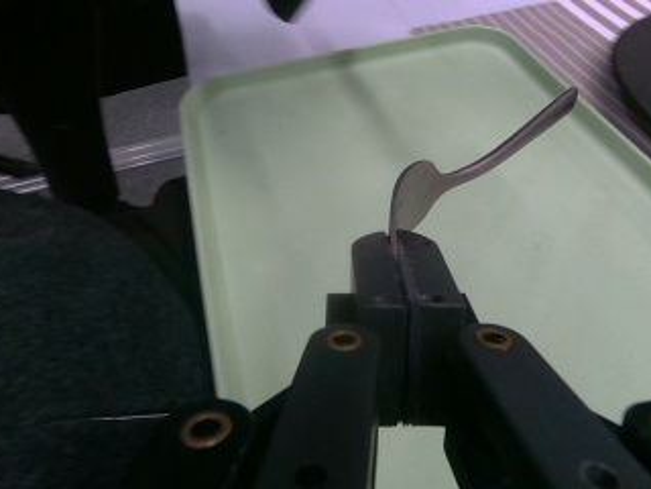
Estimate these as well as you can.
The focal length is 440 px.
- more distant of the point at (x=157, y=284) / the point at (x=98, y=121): the point at (x=98, y=121)
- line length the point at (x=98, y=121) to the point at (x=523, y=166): 379 mm
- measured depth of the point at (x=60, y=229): 279 mm
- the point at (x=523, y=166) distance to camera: 271 mm
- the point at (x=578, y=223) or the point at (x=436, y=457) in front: the point at (x=436, y=457)
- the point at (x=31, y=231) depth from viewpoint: 270 mm
